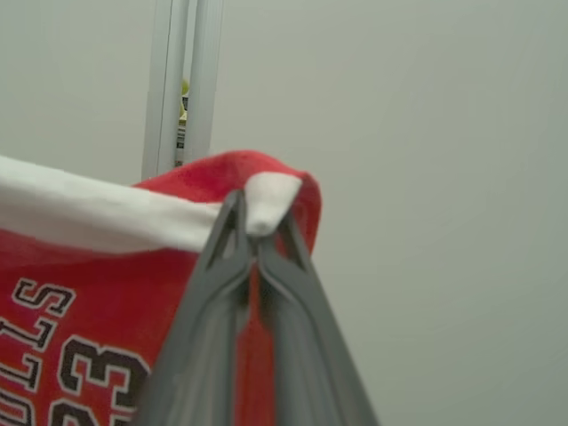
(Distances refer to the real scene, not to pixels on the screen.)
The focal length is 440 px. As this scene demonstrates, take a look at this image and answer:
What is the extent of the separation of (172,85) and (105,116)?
9.1cm

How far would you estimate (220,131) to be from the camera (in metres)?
0.52

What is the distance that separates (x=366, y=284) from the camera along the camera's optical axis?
0.53 meters

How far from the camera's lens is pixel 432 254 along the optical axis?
1.720 feet

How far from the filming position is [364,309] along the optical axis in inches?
20.90

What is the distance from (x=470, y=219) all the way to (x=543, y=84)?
0.17 m

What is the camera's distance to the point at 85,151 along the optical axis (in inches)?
20.52

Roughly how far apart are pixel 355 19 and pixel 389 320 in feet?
1.17

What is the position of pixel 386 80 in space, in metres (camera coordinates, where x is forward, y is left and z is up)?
(0.505, -0.119, 0.156)

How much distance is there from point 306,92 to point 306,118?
3.2cm

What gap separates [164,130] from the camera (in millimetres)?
520

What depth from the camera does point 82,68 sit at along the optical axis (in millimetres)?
513

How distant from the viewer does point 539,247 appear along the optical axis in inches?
20.48

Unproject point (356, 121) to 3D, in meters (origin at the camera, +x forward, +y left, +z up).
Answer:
(0.511, -0.085, 0.109)

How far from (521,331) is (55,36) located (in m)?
0.66

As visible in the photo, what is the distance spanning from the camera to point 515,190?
20.24 inches

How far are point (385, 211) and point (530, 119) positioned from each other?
0.20 m

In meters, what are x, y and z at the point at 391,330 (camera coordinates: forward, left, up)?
(0.532, -0.126, -0.137)
